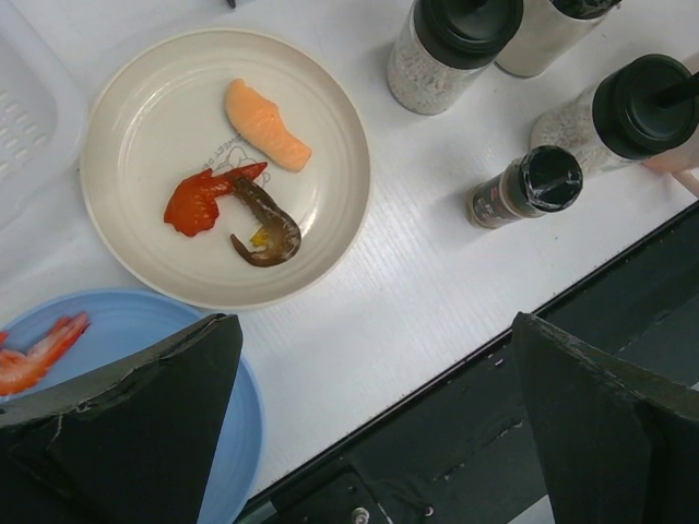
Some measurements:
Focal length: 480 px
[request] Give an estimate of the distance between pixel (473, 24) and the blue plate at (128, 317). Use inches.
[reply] 11.7
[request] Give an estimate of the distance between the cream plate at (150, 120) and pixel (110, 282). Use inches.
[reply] 4.7
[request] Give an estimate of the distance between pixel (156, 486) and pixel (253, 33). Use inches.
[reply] 12.8
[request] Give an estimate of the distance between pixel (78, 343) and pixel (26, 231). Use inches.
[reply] 3.4
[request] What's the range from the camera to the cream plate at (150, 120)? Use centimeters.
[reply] 35.0
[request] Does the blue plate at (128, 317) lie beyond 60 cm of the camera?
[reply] No
